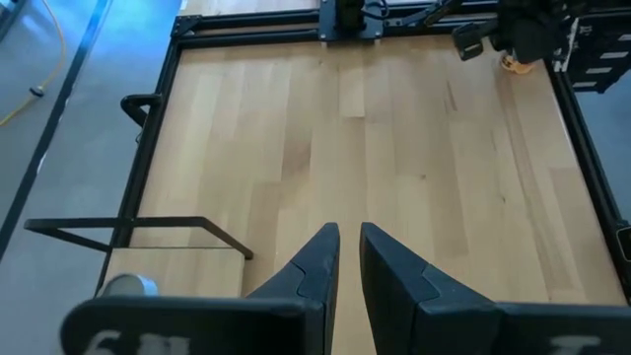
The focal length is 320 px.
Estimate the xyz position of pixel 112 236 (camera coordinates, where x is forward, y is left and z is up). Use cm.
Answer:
(49.9, 32.4, -8.7)

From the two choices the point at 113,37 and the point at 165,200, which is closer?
the point at 165,200

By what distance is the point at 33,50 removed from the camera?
2.06 meters

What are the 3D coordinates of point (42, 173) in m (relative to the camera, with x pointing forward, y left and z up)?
(1.654, 1.444, 0.041)

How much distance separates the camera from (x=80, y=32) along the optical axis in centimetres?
209.3

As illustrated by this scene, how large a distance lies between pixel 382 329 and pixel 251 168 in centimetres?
49.1

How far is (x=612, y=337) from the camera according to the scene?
0.04 metres

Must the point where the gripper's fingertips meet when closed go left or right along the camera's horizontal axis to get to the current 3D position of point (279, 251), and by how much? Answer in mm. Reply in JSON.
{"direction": "left", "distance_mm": 69}

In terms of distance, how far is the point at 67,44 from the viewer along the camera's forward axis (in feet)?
6.74

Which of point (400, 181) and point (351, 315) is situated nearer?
point (351, 315)

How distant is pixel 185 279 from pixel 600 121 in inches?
69.27

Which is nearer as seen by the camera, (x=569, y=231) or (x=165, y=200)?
(x=569, y=231)

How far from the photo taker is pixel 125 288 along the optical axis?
412 mm

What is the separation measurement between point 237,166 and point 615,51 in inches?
31.12

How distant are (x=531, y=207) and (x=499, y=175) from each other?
0.216ft

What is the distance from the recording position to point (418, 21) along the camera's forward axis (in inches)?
24.46

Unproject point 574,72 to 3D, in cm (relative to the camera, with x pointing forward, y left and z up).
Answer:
(70.4, -57.2, 24.2)

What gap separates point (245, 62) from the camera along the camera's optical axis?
2.144 ft

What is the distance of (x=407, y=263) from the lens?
74mm

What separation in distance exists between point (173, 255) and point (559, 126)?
64.5cm

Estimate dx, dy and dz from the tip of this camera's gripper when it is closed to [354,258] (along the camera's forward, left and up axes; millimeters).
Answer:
(361, -43, -96)

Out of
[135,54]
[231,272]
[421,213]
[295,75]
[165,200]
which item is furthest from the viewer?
[135,54]

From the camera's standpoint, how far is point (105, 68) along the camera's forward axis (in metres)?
1.93

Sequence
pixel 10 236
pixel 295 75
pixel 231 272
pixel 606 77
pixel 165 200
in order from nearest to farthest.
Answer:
1. pixel 231 272
2. pixel 165 200
3. pixel 295 75
4. pixel 606 77
5. pixel 10 236

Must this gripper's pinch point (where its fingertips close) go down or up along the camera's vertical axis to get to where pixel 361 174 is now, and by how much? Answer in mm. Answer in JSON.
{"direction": "up", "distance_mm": 30}

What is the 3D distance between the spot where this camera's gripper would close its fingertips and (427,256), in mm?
393

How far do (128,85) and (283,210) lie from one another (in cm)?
181.4
